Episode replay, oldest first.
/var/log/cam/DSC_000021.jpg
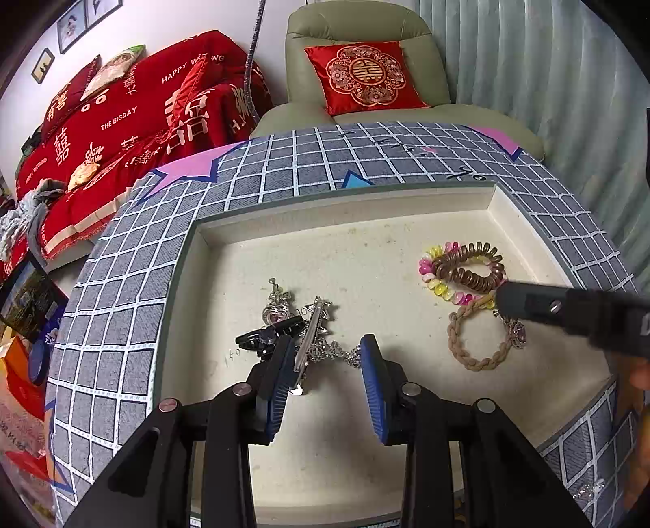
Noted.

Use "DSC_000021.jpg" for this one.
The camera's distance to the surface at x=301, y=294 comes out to 173 mm.
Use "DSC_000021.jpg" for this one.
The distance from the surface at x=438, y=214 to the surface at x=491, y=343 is 131 mm.
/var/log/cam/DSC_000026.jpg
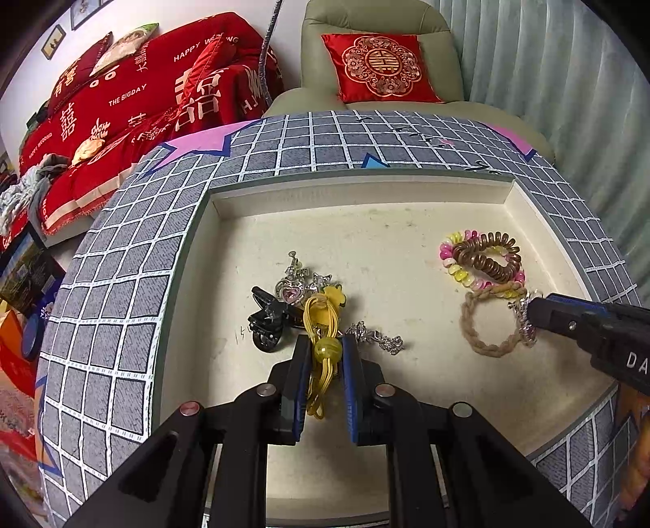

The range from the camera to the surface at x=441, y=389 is 117 mm.
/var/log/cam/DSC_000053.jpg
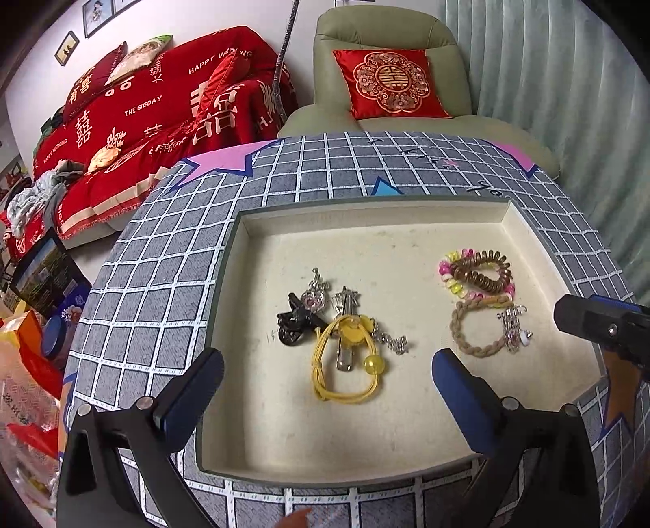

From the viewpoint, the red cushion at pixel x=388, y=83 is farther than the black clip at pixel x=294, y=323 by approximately 574 mm.
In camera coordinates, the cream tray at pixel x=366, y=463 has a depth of 118 mm.
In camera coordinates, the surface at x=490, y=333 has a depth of 160 mm.
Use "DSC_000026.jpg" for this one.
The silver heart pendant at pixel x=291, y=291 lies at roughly 149 mm from the camera.
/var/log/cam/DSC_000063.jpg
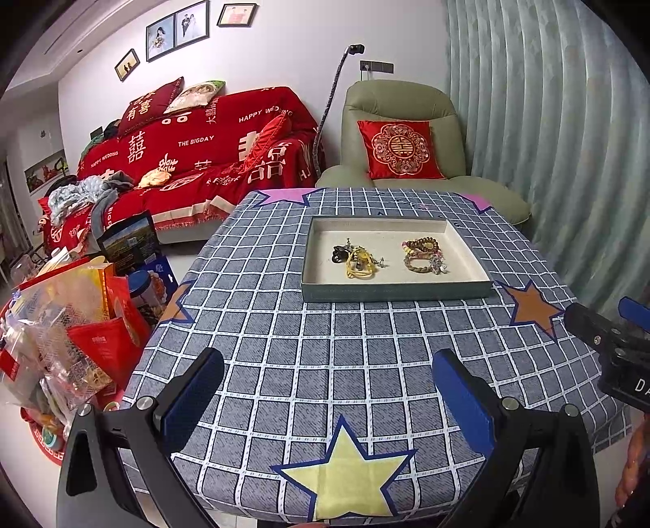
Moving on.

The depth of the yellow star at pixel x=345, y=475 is 174 mm.
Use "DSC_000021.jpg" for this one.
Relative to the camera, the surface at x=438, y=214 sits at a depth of 216 mm.
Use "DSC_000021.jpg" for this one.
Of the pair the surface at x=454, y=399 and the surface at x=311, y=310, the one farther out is the surface at x=311, y=310.
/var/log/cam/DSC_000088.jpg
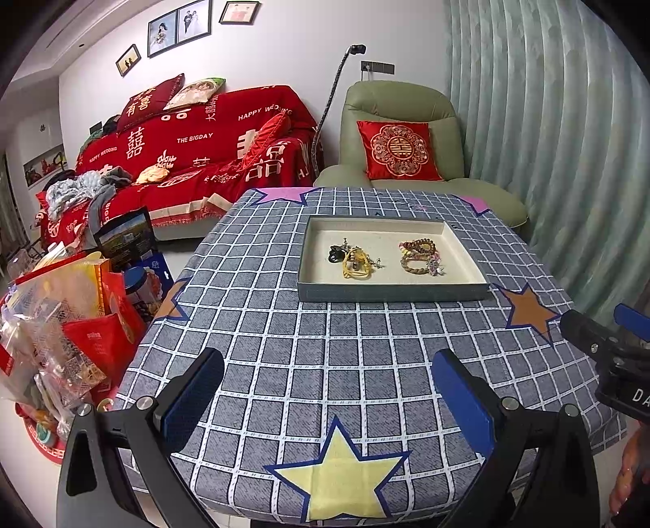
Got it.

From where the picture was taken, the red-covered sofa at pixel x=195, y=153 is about 1469 mm away.
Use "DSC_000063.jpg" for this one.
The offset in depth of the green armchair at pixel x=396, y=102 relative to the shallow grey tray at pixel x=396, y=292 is 855 mm.
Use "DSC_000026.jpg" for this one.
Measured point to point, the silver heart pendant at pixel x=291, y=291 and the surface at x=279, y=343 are 32 mm apart.
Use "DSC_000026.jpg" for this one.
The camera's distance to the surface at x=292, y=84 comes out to 1137 mm.
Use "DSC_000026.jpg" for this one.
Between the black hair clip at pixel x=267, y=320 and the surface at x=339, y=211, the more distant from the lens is the surface at x=339, y=211.
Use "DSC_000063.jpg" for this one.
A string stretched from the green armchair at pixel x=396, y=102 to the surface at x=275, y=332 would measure 1502 mm.
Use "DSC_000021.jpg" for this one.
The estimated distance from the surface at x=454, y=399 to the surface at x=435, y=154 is 318 mm.
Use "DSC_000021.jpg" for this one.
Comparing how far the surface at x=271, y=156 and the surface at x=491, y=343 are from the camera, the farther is the surface at x=271, y=156.
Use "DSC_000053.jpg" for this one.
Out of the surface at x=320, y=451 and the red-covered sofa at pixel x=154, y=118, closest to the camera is the surface at x=320, y=451.
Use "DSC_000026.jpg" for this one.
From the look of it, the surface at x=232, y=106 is 608 mm from the camera.
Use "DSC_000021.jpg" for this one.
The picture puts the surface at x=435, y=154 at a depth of 303 mm.
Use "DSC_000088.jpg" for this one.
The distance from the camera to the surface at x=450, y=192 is 1016 mm.
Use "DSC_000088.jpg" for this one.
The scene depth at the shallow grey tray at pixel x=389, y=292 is 332 mm.
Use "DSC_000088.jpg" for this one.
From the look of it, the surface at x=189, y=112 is 1346 mm from the camera.
